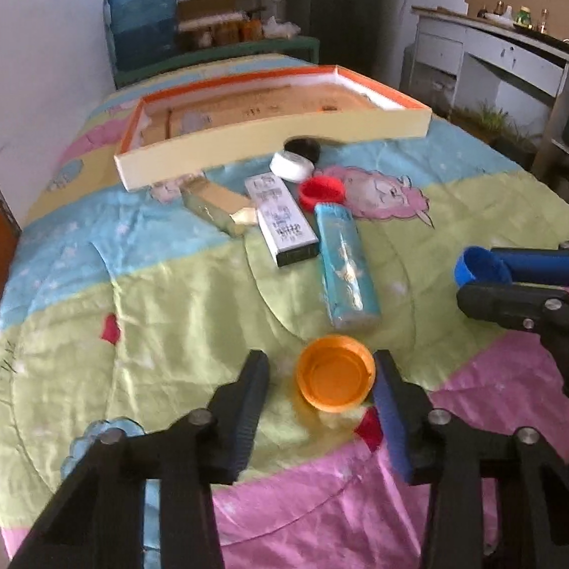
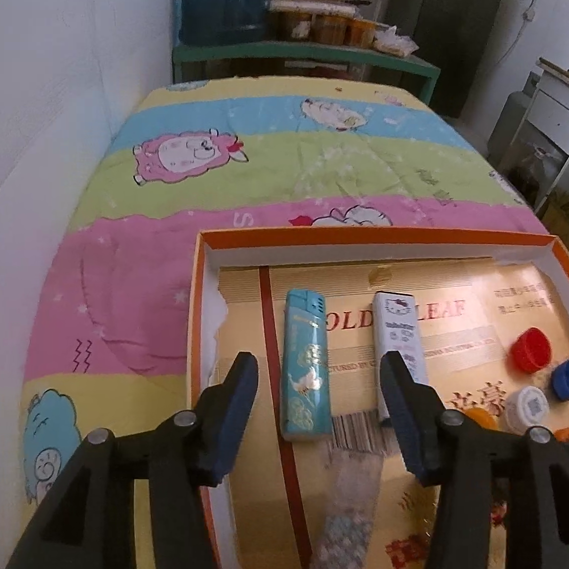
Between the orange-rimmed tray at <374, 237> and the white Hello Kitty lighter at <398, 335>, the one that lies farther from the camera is the orange-rimmed tray.
